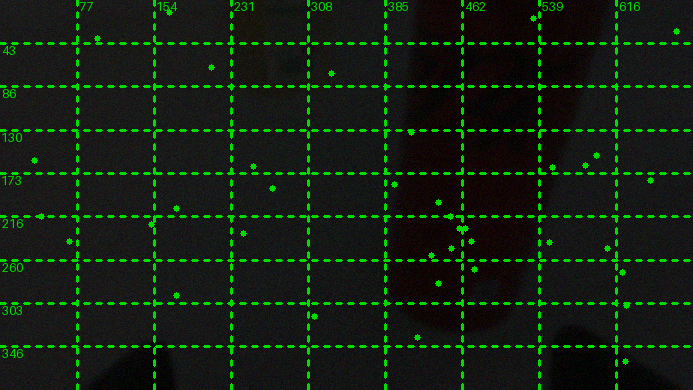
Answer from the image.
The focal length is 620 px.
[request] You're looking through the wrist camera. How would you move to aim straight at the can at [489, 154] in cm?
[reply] 4.1 cm right / 2.3 cm up
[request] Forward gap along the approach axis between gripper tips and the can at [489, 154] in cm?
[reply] 8.6 cm
